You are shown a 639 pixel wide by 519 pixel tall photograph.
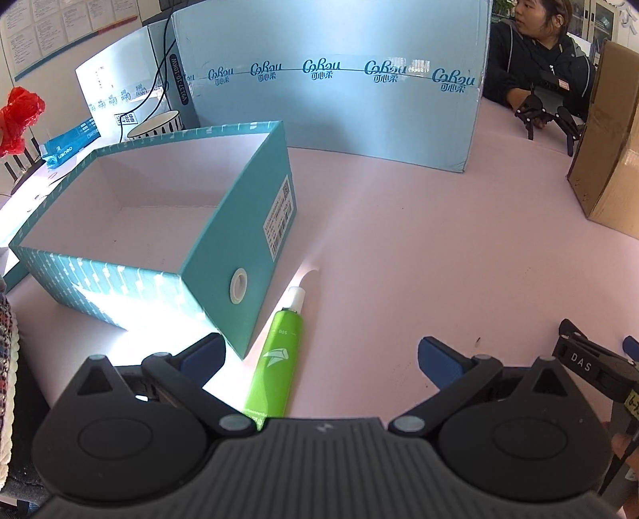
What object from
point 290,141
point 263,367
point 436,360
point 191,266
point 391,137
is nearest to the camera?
point 436,360

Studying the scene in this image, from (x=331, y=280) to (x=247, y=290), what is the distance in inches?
3.33

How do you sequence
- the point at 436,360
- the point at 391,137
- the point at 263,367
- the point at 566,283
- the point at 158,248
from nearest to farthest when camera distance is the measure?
the point at 436,360
the point at 263,367
the point at 566,283
the point at 158,248
the point at 391,137

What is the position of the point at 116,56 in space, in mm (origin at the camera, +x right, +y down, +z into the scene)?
(-441, -447, 396)

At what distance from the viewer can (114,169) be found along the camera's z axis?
1.100 ft

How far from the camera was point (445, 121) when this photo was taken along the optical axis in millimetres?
326

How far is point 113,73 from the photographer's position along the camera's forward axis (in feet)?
1.448

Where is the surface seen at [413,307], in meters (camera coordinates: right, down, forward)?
(0.080, 0.037, 0.252)

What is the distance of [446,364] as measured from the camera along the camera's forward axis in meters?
0.104

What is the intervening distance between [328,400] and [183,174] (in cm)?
29.9

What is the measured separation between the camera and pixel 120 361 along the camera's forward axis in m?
0.227

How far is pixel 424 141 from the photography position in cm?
36.1

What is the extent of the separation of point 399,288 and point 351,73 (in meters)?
0.274

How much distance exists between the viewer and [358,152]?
1.365 feet

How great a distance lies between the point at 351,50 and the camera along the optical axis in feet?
0.969

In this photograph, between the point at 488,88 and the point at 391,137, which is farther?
the point at 488,88

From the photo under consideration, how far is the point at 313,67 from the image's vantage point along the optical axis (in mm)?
329

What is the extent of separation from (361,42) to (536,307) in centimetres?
35.5

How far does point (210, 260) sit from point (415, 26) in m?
0.330

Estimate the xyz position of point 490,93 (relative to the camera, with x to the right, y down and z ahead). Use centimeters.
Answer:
(44.5, -45.6, 59.6)

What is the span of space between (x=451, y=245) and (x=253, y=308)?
0.211 m

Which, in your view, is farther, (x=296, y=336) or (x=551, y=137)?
(x=551, y=137)

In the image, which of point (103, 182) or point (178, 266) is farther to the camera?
point (103, 182)
